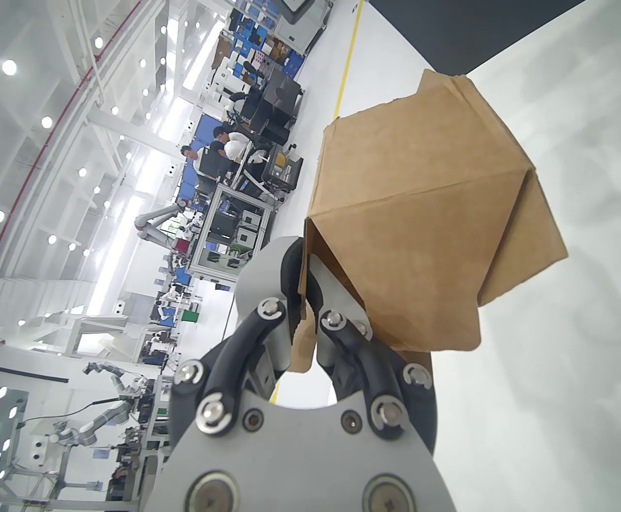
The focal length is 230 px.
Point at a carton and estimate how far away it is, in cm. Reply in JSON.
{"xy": [418, 193], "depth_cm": 8.6}
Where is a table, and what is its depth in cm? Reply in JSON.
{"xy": [534, 389], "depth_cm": 25.1}
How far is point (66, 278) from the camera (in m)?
5.600
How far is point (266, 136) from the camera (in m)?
4.126
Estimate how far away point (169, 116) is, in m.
5.984
